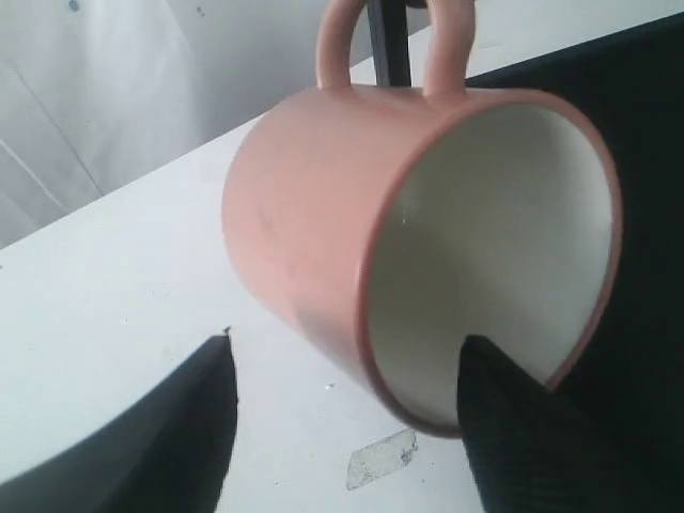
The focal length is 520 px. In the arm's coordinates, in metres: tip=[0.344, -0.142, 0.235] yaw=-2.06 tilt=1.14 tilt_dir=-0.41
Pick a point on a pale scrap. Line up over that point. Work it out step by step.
Pale scrap: pixel (381, 459)
Spot straight below the gripper: (347, 373)
Offset right in the image ≈ -0.011 m (as if seen from straight overhead; perspective puts the point's pixel right of the landing spot)
Offset up in the image ≈ 0.069 m (as if seen from straight overhead; perspective puts the point's pixel below the landing spot)
Image right, in the arm's axes = (cos(yaw), sin(yaw)) = (cos(-2.06), sin(-2.06)) = (-0.470, -0.883)
Image up, in the arm's axes = (-sin(yaw), cos(yaw)) = (0.883, -0.470)
Move = offset right * image right + offset up * image up = -0.011 * (-0.470, -0.883) + 0.069 * (0.883, -0.470) = (0.066, -0.023) m
New position = tip + move = (0.344, -0.142) + (0.066, -0.023) = (0.410, -0.165) m
Length of the move = sqrt(0.066^2 + (-0.023)^2) = 0.070 m
Lined up before moving (within 0.02 m)? 0.070 >= 0.02, so no
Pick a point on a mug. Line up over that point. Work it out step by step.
Mug: pixel (311, 226)
Spot straight below the gripper: (347, 373)
Offset right in the image ≈ -0.005 m
Offset up in the image ≈ 0.021 m
Image right, in the arm's axes = (cos(yaw), sin(yaw)) = (cos(-2.06), sin(-2.06)) = (-0.470, -0.883)
Image up, in the arm's axes = (-sin(yaw), cos(yaw)) = (0.883, -0.470)
Move = offset right * image right + offset up * image up = -0.005 * (-0.470, -0.883) + 0.021 * (0.883, -0.470) = (0.021, -0.005) m
New position = tip + move = (0.344, -0.142) + (0.021, -0.005) = (0.365, -0.147) m
Length of the move = sqrt(0.021^2 + (-0.005)^2) = 0.022 m
Lined up before moving (within 0.02 m)? 0.022 >= 0.02, so no
